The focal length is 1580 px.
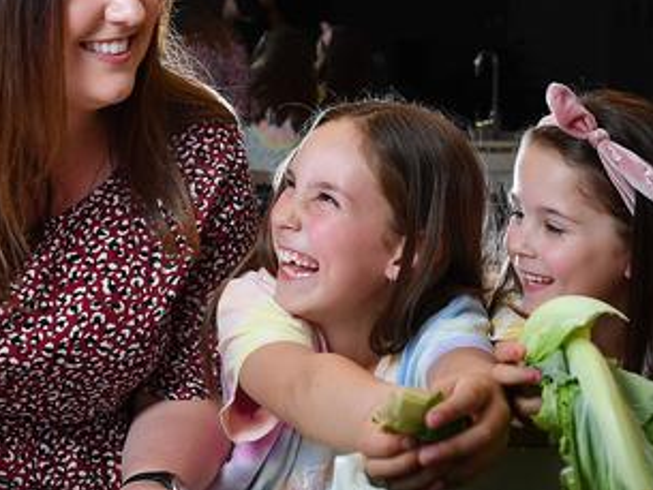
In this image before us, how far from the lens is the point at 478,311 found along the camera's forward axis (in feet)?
4.68

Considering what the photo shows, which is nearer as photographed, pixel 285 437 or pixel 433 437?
pixel 433 437

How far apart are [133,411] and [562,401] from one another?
815 mm

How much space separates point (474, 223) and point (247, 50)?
1989 mm

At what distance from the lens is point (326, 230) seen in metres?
1.37

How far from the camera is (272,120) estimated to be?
336 centimetres

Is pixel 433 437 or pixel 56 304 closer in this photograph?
pixel 433 437

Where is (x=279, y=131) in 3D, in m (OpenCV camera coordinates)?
(-0.10, -0.24, 3.36)

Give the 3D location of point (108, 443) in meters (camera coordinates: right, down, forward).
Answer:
(-0.22, 0.20, 1.59)

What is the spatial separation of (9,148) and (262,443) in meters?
0.36

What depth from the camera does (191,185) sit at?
155 centimetres

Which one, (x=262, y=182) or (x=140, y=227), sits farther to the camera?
(x=262, y=182)

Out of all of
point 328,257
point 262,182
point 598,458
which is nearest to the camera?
point 598,458

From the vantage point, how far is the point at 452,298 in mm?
1433

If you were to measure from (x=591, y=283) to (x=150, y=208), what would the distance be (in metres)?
0.43

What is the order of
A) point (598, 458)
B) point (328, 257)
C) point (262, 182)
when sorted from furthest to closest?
point (262, 182) > point (328, 257) > point (598, 458)

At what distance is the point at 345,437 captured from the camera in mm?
1270

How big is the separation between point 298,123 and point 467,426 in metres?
2.52

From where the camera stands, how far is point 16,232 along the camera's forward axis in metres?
1.45

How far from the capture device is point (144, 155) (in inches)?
60.4

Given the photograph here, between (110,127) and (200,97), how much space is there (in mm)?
110

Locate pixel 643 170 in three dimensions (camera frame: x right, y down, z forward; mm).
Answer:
(259, -61, 1299)

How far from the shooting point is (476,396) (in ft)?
2.86
